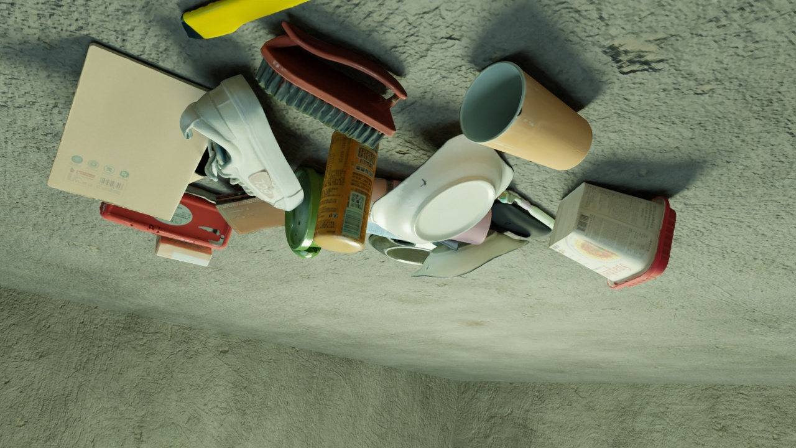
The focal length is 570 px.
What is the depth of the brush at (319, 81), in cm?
54.5
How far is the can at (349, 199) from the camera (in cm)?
66.0
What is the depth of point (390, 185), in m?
0.763
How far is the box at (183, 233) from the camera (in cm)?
93.2
